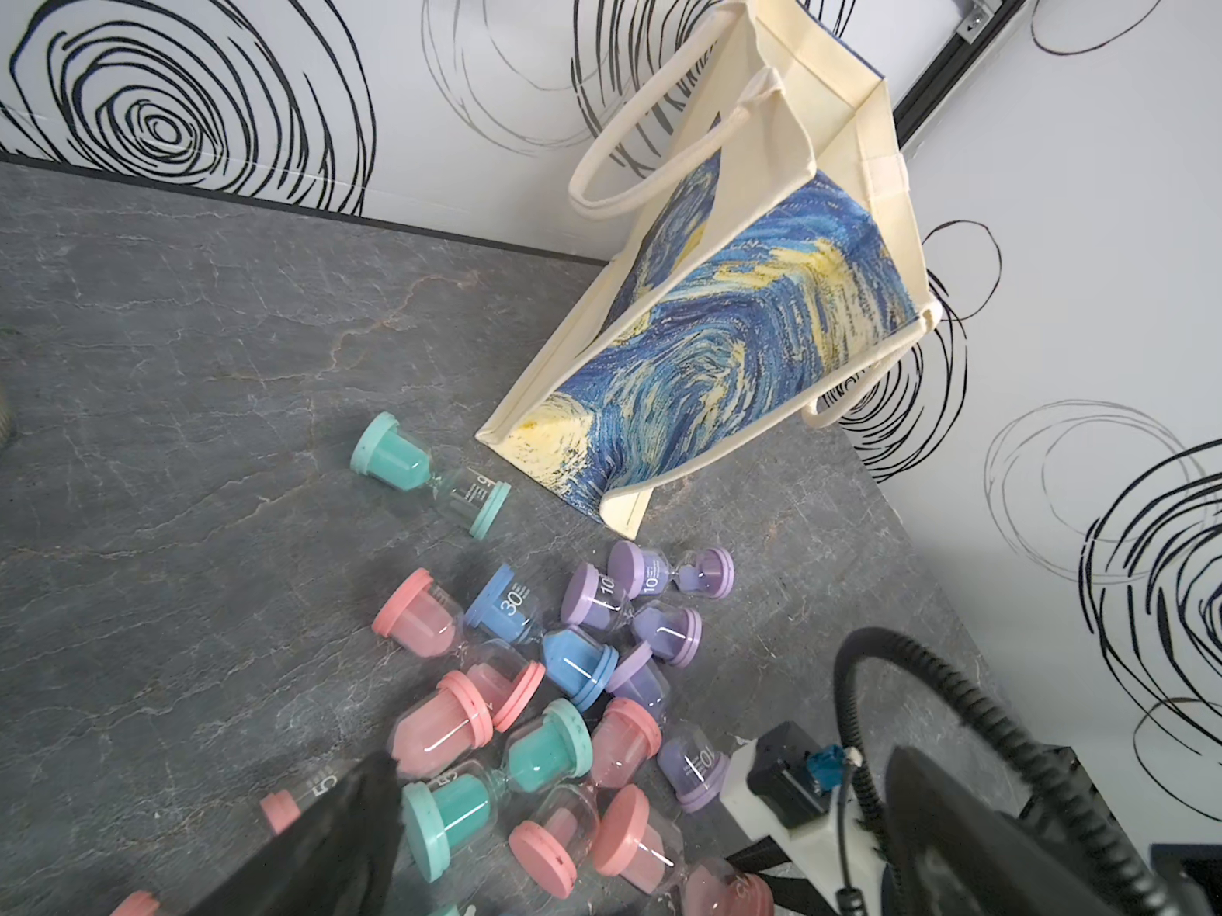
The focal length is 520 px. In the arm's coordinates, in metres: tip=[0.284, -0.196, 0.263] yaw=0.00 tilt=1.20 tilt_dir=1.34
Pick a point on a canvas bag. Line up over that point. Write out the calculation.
Canvas bag: pixel (762, 293)
Spot straight below the gripper: (387, 857)
Error right in the picture ~ 0.116 m
Error up in the picture ~ 0.275 m
Picture right, in the arm's axes = (cos(yaw), sin(yaw)) = (cos(0.00), sin(0.00)) = (1.000, 0.000)
Picture up, in the arm's axes = (-sin(yaw), cos(yaw)) = (0.000, 1.000)
Move = error right * picture right + error up * picture up = 0.116 * (1.000, 0.000) + 0.275 * (0.000, 1.000) = (0.116, 0.275) m
Goal = tip + move = (0.284, -0.196) + (0.116, 0.275) = (0.400, 0.079) m
Length of the move = sqrt(0.116**2 + 0.275**2) = 0.298 m
Already lined up (within 0.02 m)? 0.298 >= 0.02, so no
